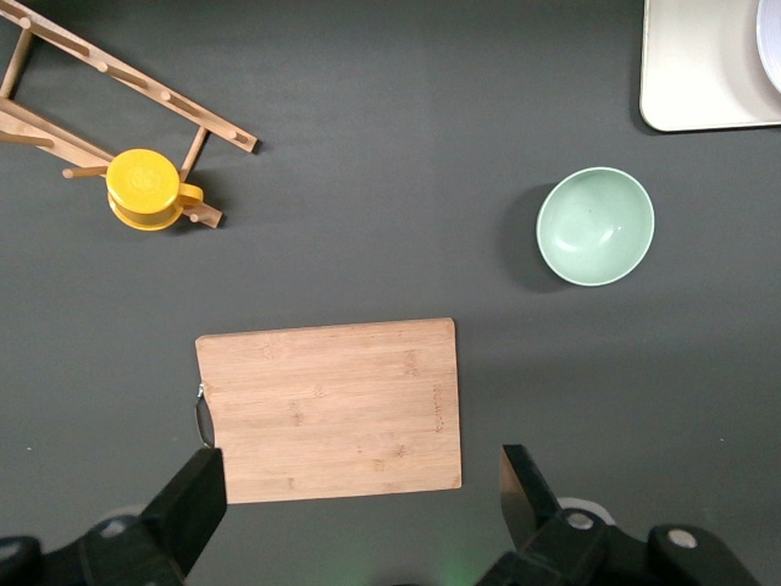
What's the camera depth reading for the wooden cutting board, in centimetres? Approximately 62.0 cm.
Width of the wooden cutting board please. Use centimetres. Approximately 32.4 cm.
